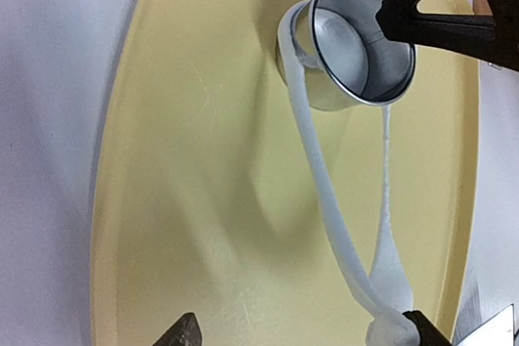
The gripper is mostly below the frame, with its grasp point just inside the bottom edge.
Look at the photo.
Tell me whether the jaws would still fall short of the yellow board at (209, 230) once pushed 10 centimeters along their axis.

No.

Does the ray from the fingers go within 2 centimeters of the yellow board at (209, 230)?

No.

